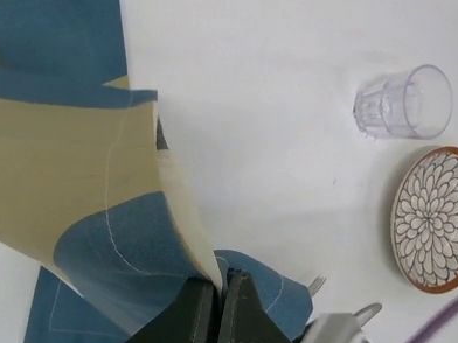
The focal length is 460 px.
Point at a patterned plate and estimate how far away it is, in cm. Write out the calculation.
Location: (441, 224)
Edges: (441, 148), (441, 292)
Size in the image = 292 - 148 = 144 px
Physical size ~ 20.2 cm
Distance = focal length * physical size / size in the image = 460 * 20.2 / 144 = 64.5 cm
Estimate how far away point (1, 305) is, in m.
0.405
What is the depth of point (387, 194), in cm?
62.0
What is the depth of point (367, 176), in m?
0.599
